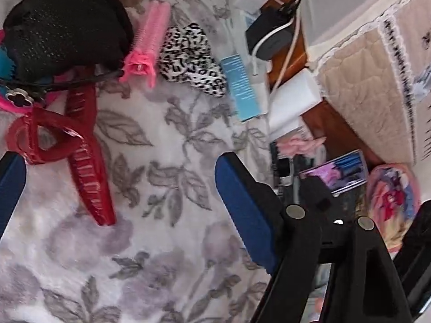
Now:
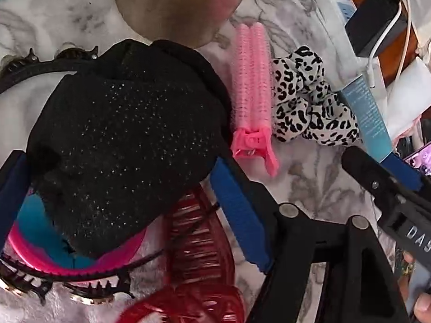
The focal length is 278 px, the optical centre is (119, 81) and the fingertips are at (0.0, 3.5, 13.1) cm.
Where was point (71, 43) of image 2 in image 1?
out of view
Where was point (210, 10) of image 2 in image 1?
out of view
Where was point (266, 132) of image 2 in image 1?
[151, 57]
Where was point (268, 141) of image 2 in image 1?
[152, 63]
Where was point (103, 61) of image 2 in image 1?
out of view
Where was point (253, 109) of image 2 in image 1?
[146, 43]
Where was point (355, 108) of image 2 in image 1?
[228, 73]
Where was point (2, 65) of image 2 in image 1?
out of view
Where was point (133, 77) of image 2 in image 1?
out of view
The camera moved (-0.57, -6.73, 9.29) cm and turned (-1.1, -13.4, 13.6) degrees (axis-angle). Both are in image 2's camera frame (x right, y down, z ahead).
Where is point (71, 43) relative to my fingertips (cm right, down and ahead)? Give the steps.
In image 1: out of view, so can't triangulate
Depth by eye ≈ 16.6 cm
Right of the camera = (x - centre x) · depth / focal length = (71 - 119) · 16.6 / 278 = -2.9 cm
Down from the camera = (y - centre y) · depth / focal length = (43 - 81) · 16.6 / 278 = -2.3 cm
Offset = (right, down, depth) - fingertips = (-2.9, -2.3, 16.6) - (0.0, 3.5, 13.1) = (-2.9, -5.8, 3.5) cm
Would the fingertips close on that exact spot? no
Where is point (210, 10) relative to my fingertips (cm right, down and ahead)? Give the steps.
In image 1: out of view, so can't triangulate
Depth by eye ≈ 15.2 cm
Right of the camera ≈ 5.4 cm
Down from the camera ≈ -4.1 cm
Offset = (right, down, depth) - fingertips = (5.4, -4.1, 15.2) - (0.0, 3.5, 13.1) = (5.4, -7.6, 2.1) cm
Would the fingertips close on that exact spot? no
